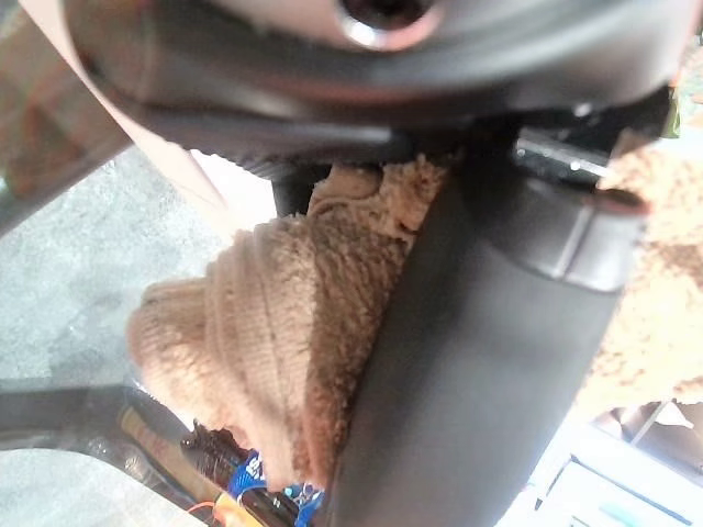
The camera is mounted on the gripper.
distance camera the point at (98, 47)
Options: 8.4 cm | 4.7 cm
4.7 cm

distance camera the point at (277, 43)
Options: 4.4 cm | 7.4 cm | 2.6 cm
4.4 cm

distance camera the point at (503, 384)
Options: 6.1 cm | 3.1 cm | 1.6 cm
6.1 cm

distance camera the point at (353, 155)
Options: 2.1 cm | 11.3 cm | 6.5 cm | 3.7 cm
6.5 cm

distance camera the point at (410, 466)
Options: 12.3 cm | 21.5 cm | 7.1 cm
7.1 cm

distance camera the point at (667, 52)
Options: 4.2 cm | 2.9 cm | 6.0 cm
4.2 cm

